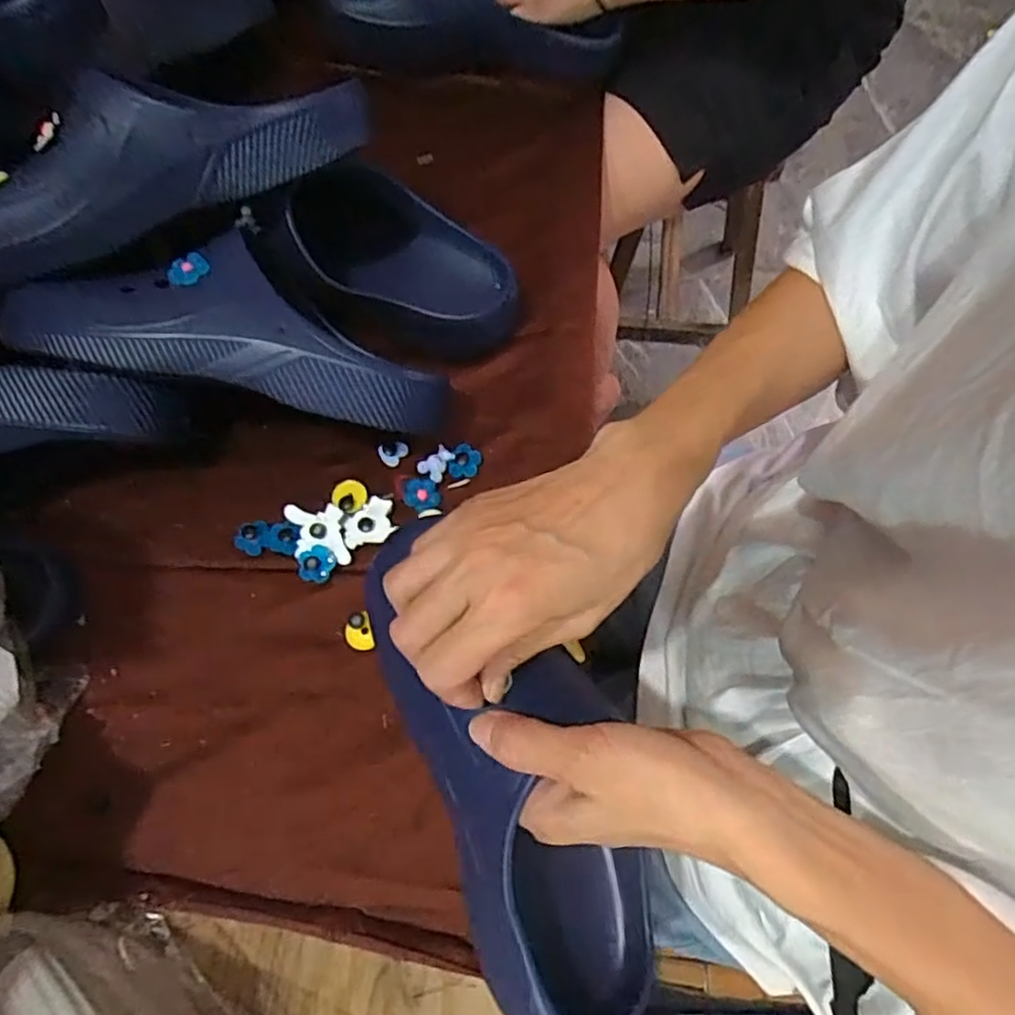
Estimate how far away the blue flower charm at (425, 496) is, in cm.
46.5
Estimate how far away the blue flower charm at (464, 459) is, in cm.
48.0
